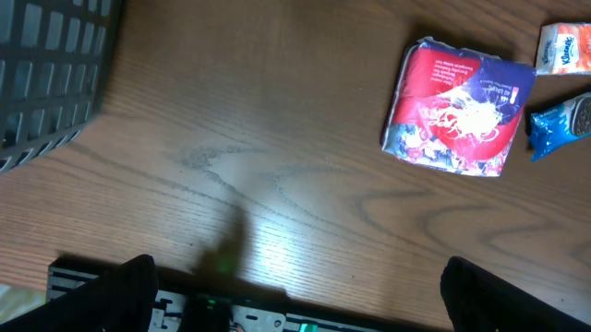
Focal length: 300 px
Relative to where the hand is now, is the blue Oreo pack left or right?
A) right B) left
A) right
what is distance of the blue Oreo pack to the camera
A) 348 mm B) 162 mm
A) 348 mm
